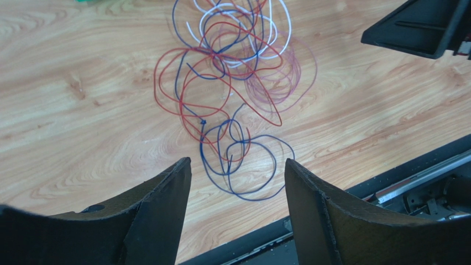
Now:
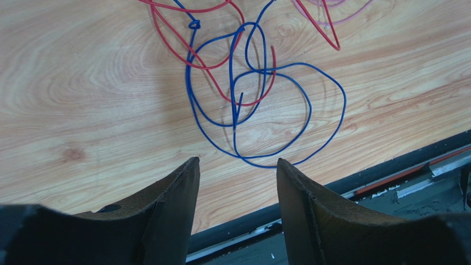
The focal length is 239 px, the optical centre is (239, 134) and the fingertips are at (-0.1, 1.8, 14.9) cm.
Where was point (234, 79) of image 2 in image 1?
[227, 147]
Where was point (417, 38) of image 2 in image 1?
[336, 113]
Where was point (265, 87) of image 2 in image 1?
[245, 150]
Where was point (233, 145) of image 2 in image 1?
[229, 186]
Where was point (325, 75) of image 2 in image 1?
[280, 141]
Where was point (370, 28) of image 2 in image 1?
[304, 111]
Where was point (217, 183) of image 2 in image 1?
[222, 212]
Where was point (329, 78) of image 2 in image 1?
[283, 142]
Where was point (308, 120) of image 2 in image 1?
[275, 168]
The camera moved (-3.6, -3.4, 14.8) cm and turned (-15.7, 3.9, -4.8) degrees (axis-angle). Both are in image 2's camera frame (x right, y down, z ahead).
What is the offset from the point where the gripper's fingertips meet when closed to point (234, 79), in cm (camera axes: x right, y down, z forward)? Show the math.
Match in image 1: (227, 147)
Lens distortion: small
With the camera's turn undone = (227, 147) rotated by (15.7, -3.9, 4.8) degrees = (212, 79)
Shift in x = 212 − 234 = -22 px
Pixels from centre = 212 − 239 = -27 px
Depth = (focal length × move right − pixels from centre × move ahead) / shift = (239 × (-3.6) − (-27) × 14.8) / (-22) = (-860.4 − (-399.6)) / (-22) = -460.8 / (-22) = 20.9 cm
Right of the camera = (x − centre x) × depth / focal length = (234 − 239) × 20.9 / 239 = -0.4 cm
Down from the camera = (y − centre y) × depth / focal length = (79 − 134) × 20.9 / 239 = -4.8 cm
From the fingertips = (right, down, depth) − fingertips = (-0.4, -4.8, 20.9) − (-0.1, 1.8, 14.9) = (-0.3, -6.6, 6.0) cm
Between the fingers? no
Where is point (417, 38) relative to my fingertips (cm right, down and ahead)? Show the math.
Match in image 1: (336, 113)
Lens distortion: small
With the camera's turn undone = (336, 113) rotated by (15.7, -3.9, 4.8) degrees = (327, 53)
Shift in x = 327 − 417 = -90 px
Pixels from centre = 327 − 239 = 88 px
Depth = (focal length × move right − pixels from centre × move ahead) / shift = (239 × (-3.6) − 88 × 14.8) / (-90) = (-860.4 − 1302.4) / (-90) = -2162.8 / (-90) = 24.0 cm
Right of the camera ≈ 18.1 cm
Down from the camera ≈ -9.7 cm
From the fingertips = (right, down, depth) − fingertips = (18.1, -9.7, 24.0) − (-0.1, 1.8, 14.9) = (18.2, -11.5, 9.1) cm
Between the fingers? no
